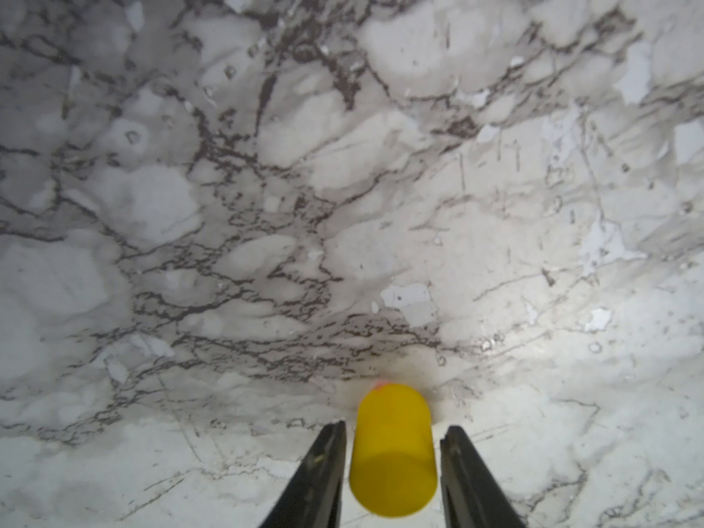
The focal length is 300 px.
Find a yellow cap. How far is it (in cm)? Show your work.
Position in the image: (392, 464)
Edges: (353, 450), (433, 450)
Span in the image = 433 - 353 = 80 px
True span ~ 2.3 cm
Depth = focal length * true span / span in the image = 300 * 2.3 / 80 = 8.6 cm
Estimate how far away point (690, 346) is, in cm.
9.4
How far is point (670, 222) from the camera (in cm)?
8.5
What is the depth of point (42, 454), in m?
0.12
